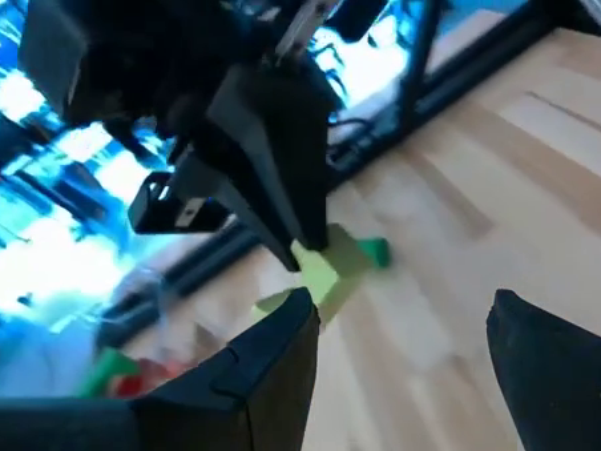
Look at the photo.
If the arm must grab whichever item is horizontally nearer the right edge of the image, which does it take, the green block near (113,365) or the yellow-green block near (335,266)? The yellow-green block.
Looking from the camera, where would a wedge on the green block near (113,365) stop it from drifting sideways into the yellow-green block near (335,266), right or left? Right.
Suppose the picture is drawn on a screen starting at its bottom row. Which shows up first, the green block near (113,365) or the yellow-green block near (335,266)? The green block.
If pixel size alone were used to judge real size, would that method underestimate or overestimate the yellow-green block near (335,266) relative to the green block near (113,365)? Overestimate.
